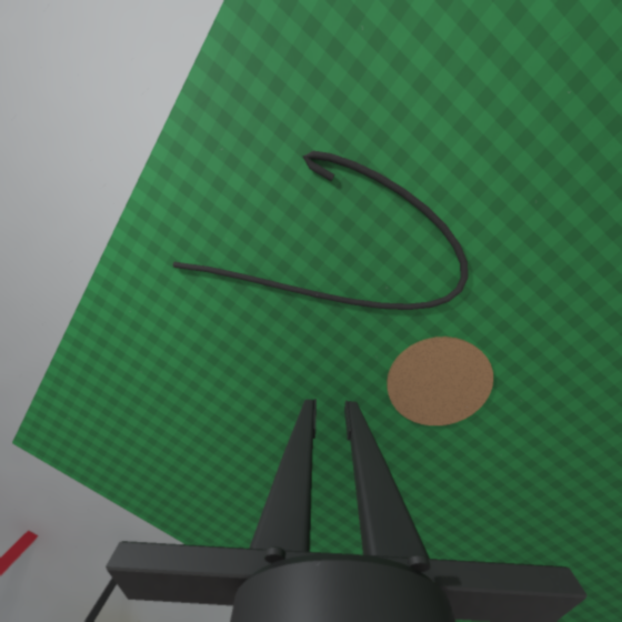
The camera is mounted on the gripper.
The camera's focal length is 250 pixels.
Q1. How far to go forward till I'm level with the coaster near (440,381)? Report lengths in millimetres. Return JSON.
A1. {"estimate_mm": 94}

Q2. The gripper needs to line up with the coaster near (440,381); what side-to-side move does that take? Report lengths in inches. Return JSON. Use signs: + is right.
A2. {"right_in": 4.3}

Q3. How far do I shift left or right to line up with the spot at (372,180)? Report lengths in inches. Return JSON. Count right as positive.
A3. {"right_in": 1.3}

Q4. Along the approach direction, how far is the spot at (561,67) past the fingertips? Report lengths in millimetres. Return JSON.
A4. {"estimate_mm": 130}

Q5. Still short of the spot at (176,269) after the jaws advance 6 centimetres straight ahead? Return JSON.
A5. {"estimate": true}

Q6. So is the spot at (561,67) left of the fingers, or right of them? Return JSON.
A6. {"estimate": "right"}

